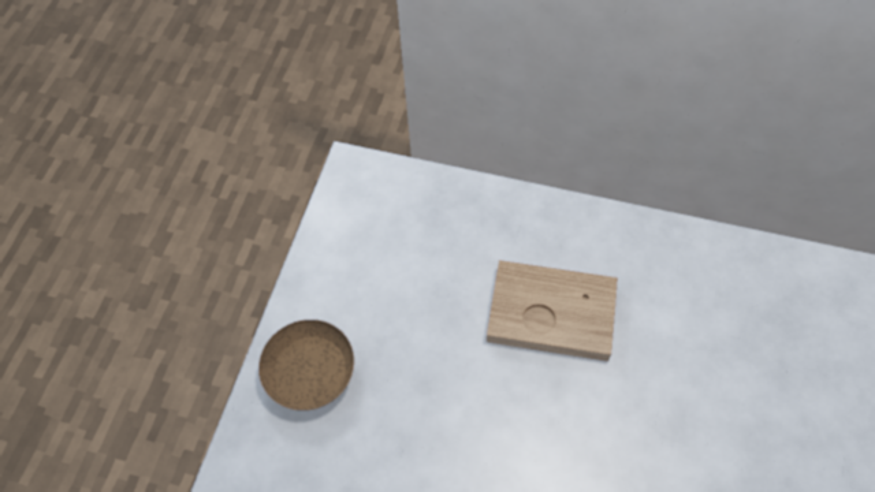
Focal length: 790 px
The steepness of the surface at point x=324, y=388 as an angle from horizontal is 1 deg.
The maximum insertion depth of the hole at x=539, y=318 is 0.9 centimetres.
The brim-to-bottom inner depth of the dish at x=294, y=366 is 2.3 centimetres.
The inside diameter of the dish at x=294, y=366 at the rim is 10.8 centimetres.
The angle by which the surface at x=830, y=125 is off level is 90 deg.
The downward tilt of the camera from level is 61 deg.
